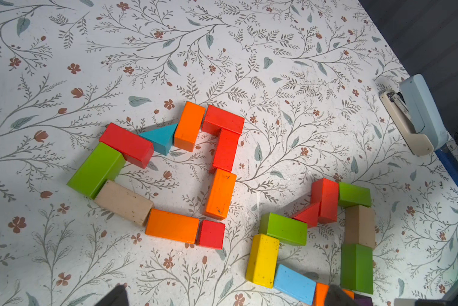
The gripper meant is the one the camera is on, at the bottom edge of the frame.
Centering the tool tip on the painted wooden building blocks at 171,225 calls for a sideways translation of 6.5 cm to the left.
To be level with the painted wooden building blocks at 171,225, the gripper must still advance 13.1 cm.
